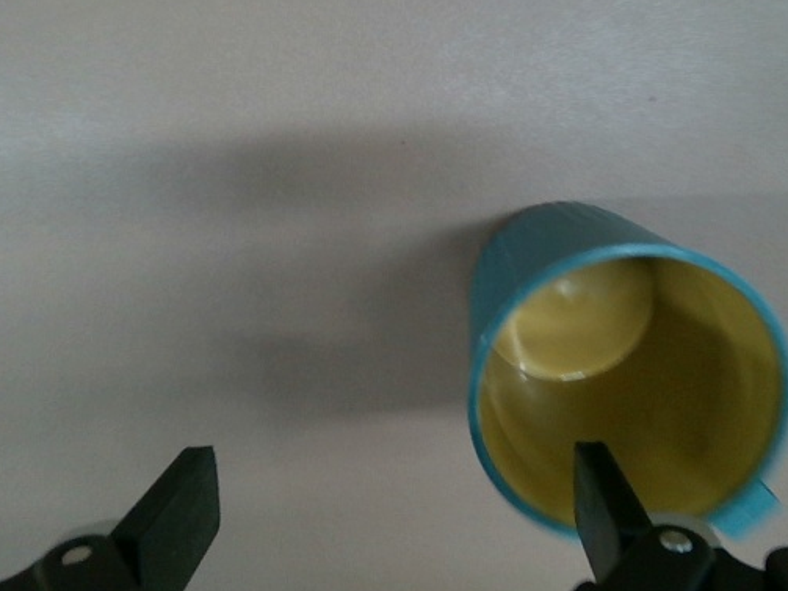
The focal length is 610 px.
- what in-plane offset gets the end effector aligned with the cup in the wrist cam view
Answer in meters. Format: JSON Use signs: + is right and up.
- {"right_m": 0.080, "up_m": 0.013}
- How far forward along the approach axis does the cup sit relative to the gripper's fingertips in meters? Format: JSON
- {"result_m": 0.066}
